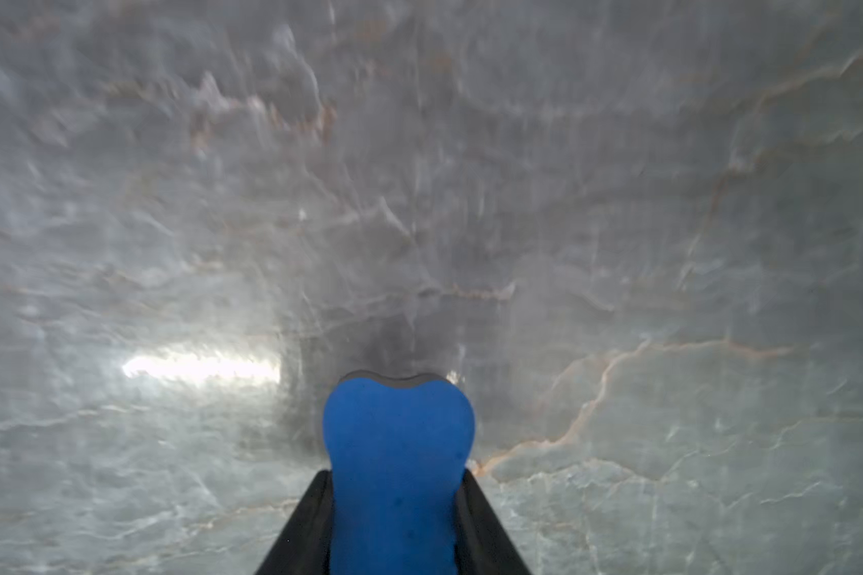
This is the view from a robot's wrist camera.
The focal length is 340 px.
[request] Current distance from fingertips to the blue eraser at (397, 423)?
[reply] 2.4 cm
